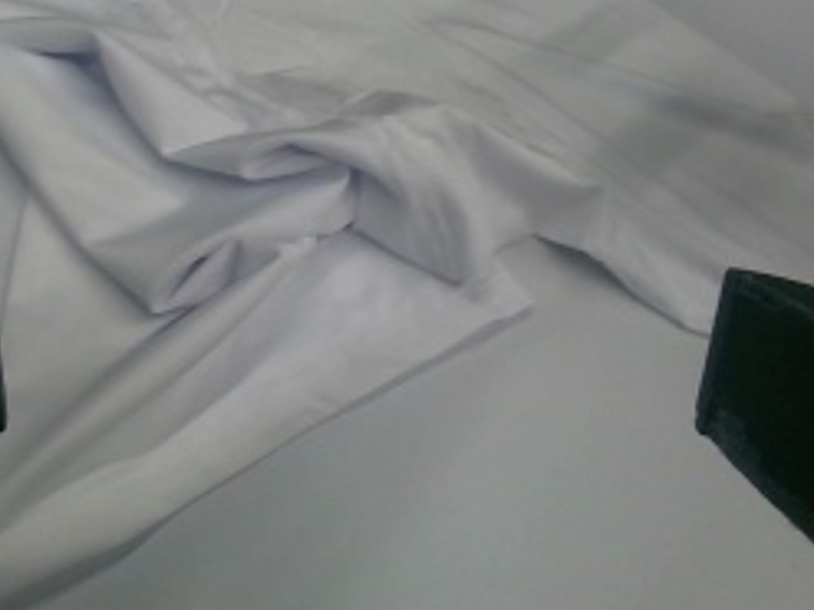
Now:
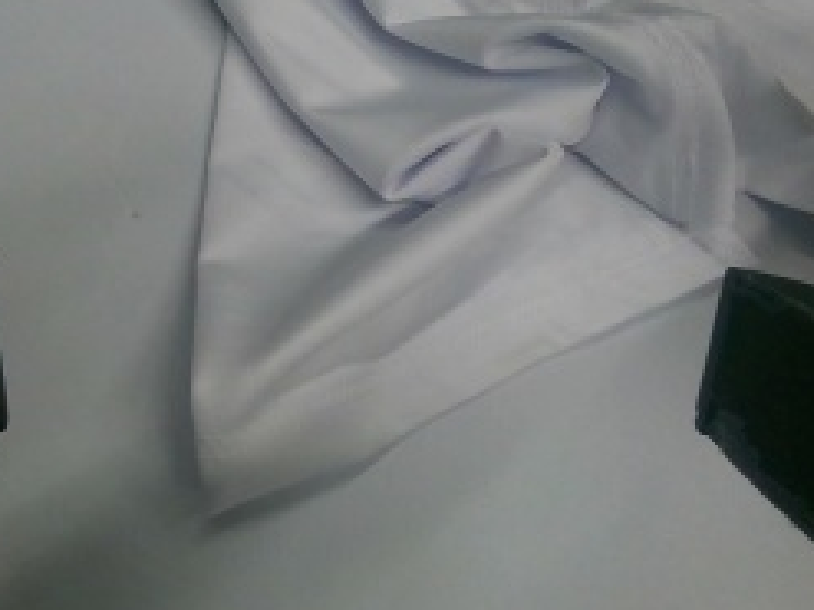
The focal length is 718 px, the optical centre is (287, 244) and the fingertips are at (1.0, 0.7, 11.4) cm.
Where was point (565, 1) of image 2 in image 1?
[331, 100]
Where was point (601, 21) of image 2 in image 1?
[332, 128]
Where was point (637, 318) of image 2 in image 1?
[406, 375]
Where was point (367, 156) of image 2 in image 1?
[137, 278]
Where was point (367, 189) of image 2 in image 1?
[141, 305]
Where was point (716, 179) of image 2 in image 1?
[466, 242]
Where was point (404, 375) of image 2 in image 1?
[169, 464]
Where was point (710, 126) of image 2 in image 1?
[445, 200]
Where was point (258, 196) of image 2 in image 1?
[46, 327]
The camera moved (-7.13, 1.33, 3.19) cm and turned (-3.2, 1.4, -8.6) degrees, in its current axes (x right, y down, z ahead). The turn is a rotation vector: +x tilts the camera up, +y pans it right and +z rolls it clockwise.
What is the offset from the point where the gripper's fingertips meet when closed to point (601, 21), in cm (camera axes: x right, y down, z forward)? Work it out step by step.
Match in image 1: (332, 128)
Lens distortion: small
Corrected for the turn = (332, 128) rotated by (3.2, -1.4, 8.6) degrees = (335, 94)
Parallax in x = 335 − 601 = -266 px
Pixels from centre = 335 − 287 = 48 px
Depth = (focal length × move right − pixels from centre × move ahead) ÷ parallax = (718 × (-7.13) − 48 × 3.19) ÷ (-266) = (-5119.34 − 153.12) ÷ (-266) = -5272.46 ÷ (-266) = 19.8 cm
Right of the camera = (x − centre x) × depth ÷ focal length = (601 − 287) × 19.8 ÷ 718 = 8.7 cm
Down from the camera = (y − centre y) × depth ÷ focal length = (21 − 244) × 19.8 ÷ 718 = -6.1 cm
Offset = (right, down, depth) − fingertips = (8.7, -6.1, 19.8) − (1.0, 0.7, 11.4) = (7.7, -6.8, 8.4) cm
If I closed now, would that point be between the fingertips? no
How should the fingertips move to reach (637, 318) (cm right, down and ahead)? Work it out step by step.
Match in image 1: (406, 375)
Lens distortion: small
Corrected for the turn = (406, 375) rotated by (3.2, -1.4, 8.6) degrees = (369, 348)
Parallax in x = 369 − 637 = -268 px
Pixels from centre = 369 − 287 = 82 px
Depth = (focal length × move right − pixels from centre × move ahead) ÷ parallax = (718 × (-7.13) − 82 × 3.19) ÷ (-268) = (-5119.34 − 261.58) ÷ (-268) = -5380.92 ÷ (-268) = 20.1 cm
Right of the camera = (x − centre x) × depth ÷ focal length = (637 − 287) × 20.1 ÷ 718 = 9.8 cm
Down from the camera = (y − centre y) × depth ÷ focal length = (318 − 244) × 20.1 ÷ 718 = 2.1 cm
Offset = (right, down, depth) − fingertips = (9.8, 2.1, 20.1) − (1.0, 0.7, 11.4) = (8.8, 1.4, 8.7) cm
If I closed now, would that point be between the fingertips? no
